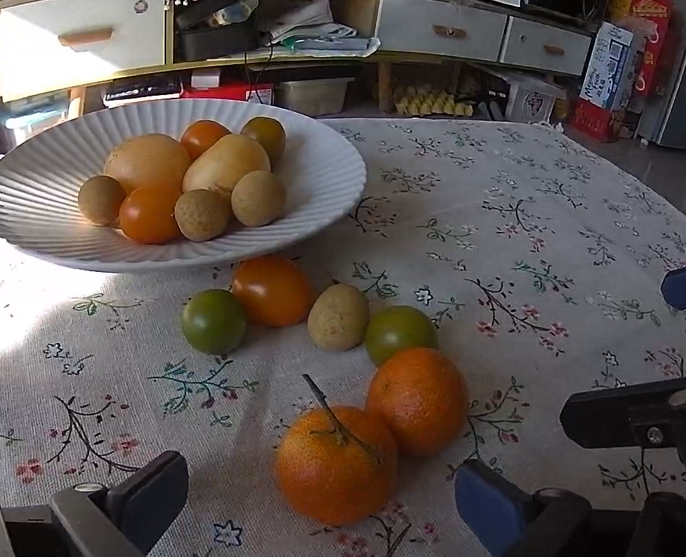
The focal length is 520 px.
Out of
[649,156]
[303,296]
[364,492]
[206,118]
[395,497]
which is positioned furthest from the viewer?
[649,156]

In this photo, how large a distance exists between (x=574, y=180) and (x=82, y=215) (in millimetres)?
393

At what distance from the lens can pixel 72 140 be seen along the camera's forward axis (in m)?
0.29

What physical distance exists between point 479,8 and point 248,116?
1.30 m

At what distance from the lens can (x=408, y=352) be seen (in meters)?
0.17

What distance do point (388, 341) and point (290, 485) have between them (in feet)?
0.23

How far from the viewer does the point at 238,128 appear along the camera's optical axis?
1.068 ft

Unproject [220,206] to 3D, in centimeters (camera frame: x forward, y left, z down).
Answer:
(23.3, 5.6, -3.4)

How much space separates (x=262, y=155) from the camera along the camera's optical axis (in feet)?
0.85

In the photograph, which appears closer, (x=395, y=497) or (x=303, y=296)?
(x=395, y=497)

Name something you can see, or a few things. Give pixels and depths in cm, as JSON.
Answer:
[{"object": "orange-red tomato-like fruit", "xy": [271, 290], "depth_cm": 20.9}, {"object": "ribbed white plate", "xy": [323, 177], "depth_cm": 27.4}, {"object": "green citrus", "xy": [400, 333], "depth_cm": 19.0}, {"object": "tan kiwi-like fruit", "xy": [338, 316], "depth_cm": 20.2}]

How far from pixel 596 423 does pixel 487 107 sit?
1590 millimetres

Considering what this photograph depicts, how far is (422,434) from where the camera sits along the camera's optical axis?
15.7 centimetres

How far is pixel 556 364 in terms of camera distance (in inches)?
8.53

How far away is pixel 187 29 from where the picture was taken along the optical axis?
1008mm

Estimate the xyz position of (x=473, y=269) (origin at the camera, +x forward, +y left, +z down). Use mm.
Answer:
(269, -70, -6)

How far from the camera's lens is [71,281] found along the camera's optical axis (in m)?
0.22

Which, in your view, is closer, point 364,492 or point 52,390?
point 364,492
